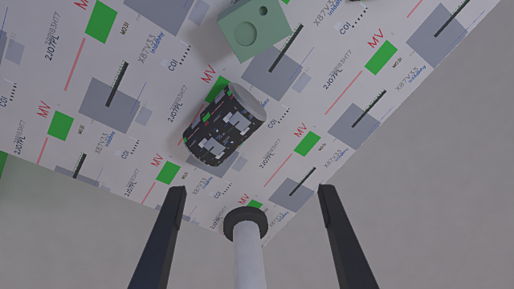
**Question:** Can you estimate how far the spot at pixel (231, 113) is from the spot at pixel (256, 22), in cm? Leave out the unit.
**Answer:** 11.6

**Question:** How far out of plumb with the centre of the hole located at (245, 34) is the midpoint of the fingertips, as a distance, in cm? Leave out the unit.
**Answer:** 3.9

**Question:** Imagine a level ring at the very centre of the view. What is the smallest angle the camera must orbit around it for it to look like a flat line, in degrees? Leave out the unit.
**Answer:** 59

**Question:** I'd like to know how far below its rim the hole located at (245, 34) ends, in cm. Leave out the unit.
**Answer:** 0.5

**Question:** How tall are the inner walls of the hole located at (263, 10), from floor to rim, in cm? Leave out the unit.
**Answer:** 0.8

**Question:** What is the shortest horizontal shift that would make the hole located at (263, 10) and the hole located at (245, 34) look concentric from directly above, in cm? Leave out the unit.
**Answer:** 3.0

